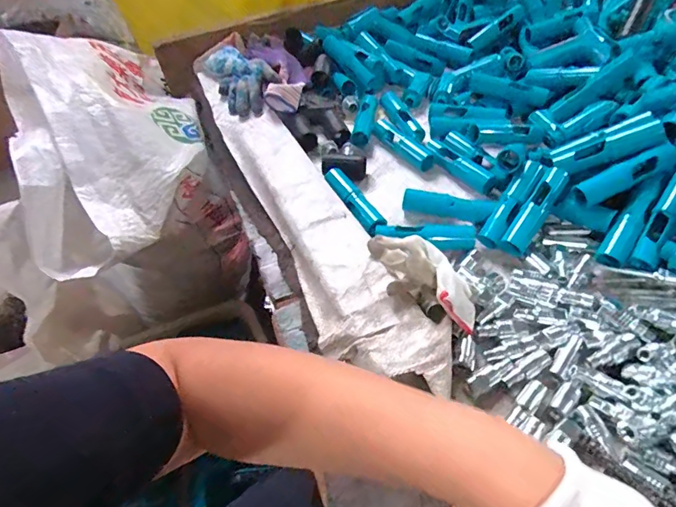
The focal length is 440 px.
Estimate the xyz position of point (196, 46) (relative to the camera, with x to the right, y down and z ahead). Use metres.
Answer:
(-0.274, -0.400, 0.861)

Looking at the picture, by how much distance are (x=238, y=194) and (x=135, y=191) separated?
0.445 ft

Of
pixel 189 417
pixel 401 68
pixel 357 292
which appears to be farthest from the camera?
pixel 401 68

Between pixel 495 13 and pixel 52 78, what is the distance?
2.469 ft

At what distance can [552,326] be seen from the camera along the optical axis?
0.45 meters

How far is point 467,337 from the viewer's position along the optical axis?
0.45 metres

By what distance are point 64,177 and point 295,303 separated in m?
0.34

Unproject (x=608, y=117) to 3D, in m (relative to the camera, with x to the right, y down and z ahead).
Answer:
(0.364, -0.183, 0.582)

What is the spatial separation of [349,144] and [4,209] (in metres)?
0.50

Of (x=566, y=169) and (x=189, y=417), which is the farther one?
(x=566, y=169)

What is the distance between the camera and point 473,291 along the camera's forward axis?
46.8 centimetres

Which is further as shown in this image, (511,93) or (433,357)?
(511,93)

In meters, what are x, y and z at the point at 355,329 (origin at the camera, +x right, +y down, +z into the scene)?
(0.018, 0.075, 0.437)

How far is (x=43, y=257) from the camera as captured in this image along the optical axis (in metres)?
0.55

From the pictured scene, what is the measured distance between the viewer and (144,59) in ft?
2.85

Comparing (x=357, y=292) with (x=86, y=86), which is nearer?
(x=357, y=292)

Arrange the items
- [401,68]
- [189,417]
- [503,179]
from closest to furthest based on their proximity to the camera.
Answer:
1. [189,417]
2. [503,179]
3. [401,68]

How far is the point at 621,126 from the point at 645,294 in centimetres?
21.3

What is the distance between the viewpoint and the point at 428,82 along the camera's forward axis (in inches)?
30.87

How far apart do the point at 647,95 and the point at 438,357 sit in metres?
0.47

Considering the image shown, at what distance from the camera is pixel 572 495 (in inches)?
6.95

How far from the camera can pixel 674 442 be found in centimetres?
34.0

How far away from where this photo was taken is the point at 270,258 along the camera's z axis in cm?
56.8
